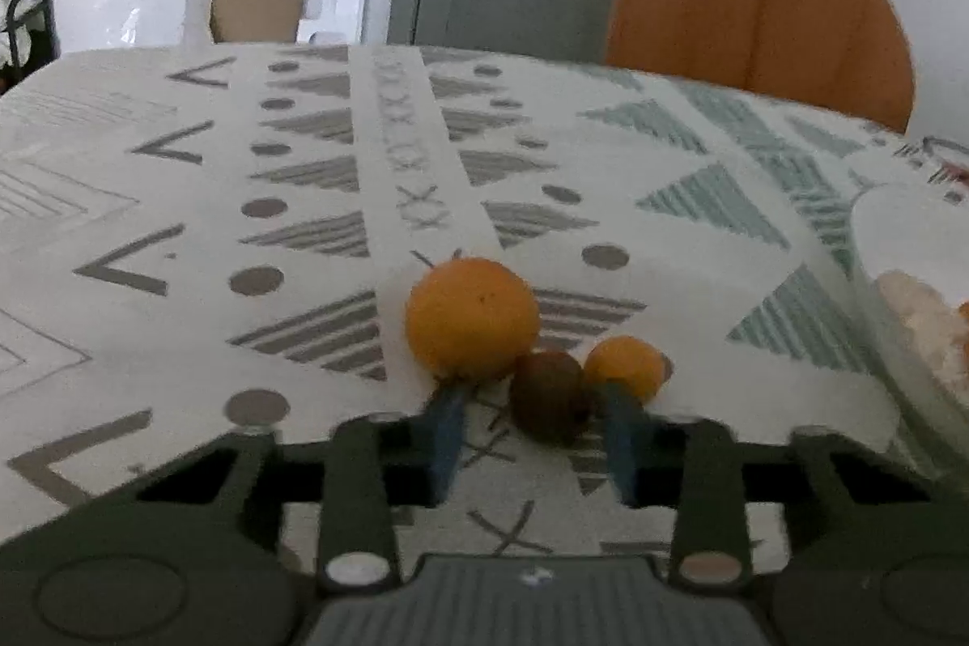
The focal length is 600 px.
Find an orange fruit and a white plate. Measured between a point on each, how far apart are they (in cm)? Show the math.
Orange fruit: pixel (471, 314), depth ≈ 16.1 cm
White plate: pixel (926, 237), depth ≈ 27.0 cm
Gap across the image ≈ 22.4 cm
Depth gap = 27.0 − 16.1 = 10.9 cm
Distance = √(gap across the image² + depth gap²) = √(22.4² + 10.9²) = 24.9 cm
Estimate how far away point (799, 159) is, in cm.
35.4
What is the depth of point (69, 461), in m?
0.116
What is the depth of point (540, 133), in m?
0.301
